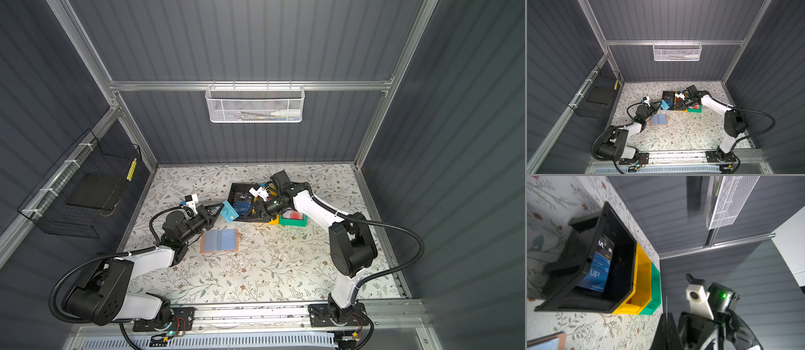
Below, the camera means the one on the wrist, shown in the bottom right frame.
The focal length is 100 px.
Q: Tell me by how much the yellow bin at pixel (642, 269) is farther from the camera than the black bin at pixel (619, 225). Tell me briefly.
A: By about 14.3 cm.
Q: Tell me by how much the green bin at pixel (656, 281) is farther from the camera than the blue VIP card at pixel (594, 275). Tell me briefly.
A: By about 26.2 cm.
Q: Tell me by how much the black VIP card at pixel (605, 247) is farther from the camera than the surface at (599, 312). Tell me briefly.
A: By about 5.7 cm.
